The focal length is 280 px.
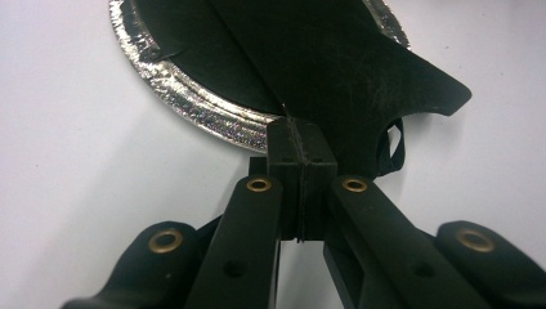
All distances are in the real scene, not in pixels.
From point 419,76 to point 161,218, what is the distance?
112 millimetres

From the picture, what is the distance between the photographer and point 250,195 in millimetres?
71

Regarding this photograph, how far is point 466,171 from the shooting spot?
0.369 ft

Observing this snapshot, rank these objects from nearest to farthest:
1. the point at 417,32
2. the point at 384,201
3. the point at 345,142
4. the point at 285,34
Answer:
the point at 384,201
the point at 345,142
the point at 285,34
the point at 417,32

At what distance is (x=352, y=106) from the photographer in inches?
4.07

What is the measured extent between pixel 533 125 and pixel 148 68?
0.17 metres

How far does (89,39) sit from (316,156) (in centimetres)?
13.1

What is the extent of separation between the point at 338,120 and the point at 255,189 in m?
0.05

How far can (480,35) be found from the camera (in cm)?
14.4

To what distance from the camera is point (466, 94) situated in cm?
10.8

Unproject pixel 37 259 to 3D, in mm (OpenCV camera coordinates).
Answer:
(-81, 36, 96)

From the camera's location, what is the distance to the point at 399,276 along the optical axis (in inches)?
1.87

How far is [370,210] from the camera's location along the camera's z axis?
0.212 ft

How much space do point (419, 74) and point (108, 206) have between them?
0.424 ft

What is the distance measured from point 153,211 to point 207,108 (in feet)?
0.14

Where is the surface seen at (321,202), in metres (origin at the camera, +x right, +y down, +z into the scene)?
(0.014, 0.014, 0.081)

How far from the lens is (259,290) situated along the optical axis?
0.04m

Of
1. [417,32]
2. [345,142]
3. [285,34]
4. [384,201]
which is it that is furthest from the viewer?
[417,32]

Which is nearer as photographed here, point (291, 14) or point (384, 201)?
point (384, 201)

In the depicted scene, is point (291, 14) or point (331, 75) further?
point (291, 14)

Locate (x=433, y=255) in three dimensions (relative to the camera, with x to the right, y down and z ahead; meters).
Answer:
(0.030, 0.019, 0.052)

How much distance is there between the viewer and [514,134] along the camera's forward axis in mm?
120

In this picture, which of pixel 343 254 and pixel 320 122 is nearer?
pixel 343 254
